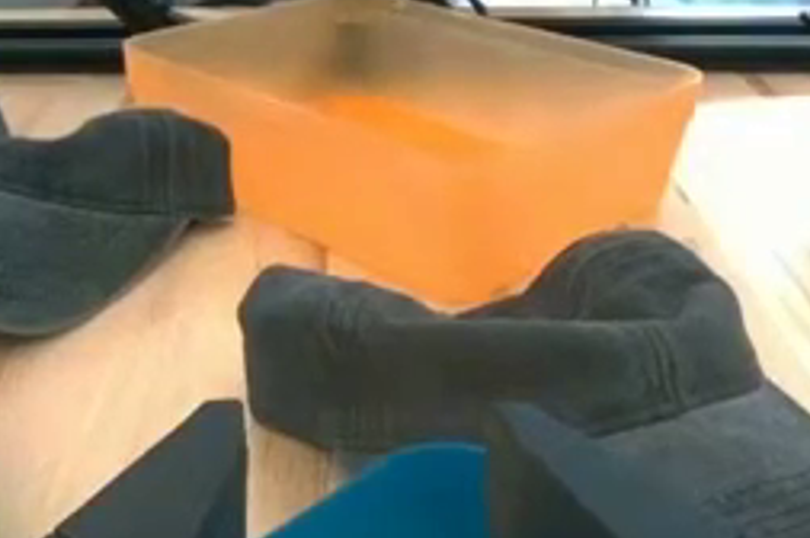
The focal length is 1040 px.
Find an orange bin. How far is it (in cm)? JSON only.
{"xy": [408, 155], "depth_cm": 43.2}
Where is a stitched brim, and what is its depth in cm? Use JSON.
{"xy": [4, 260], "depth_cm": 43.2}
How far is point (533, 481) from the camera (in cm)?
9.1
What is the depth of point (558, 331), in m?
0.316
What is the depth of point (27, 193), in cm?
46.4
